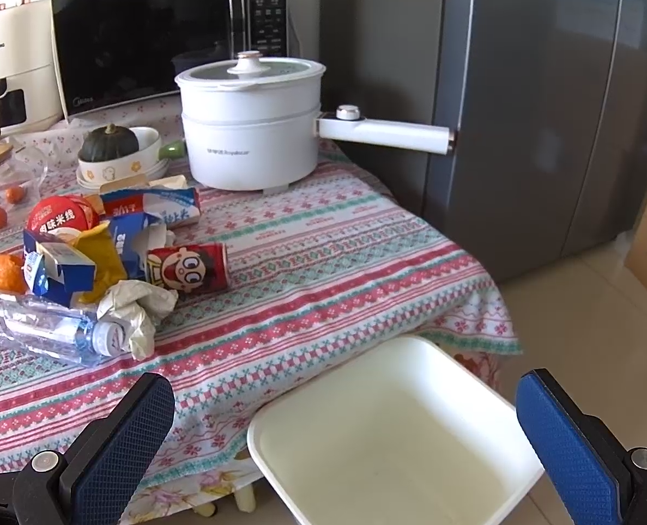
Can you tell if point (524, 250) is more than 70 in away from the camera?

No.

How far back from the lens is point (285, 270)?

18.0 in.

How much more depth does point (254, 45) have than point (95, 391)?

14.6 in.

the depth at point (584, 221)?

34.6 in.

What's the front-to-back distance from point (492, 407) to point (445, 44), relative to the camera?

6.9 in.

